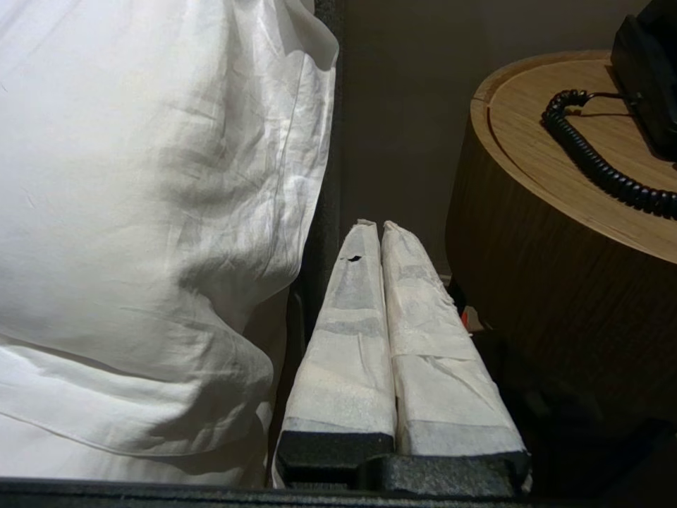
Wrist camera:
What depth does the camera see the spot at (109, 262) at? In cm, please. 23.5 cm
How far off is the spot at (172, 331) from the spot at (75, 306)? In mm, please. 49 mm
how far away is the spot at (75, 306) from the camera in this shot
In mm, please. 231 mm
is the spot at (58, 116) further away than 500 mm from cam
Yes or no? no
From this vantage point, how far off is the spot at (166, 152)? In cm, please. 26.7 cm
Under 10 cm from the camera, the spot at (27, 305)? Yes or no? no
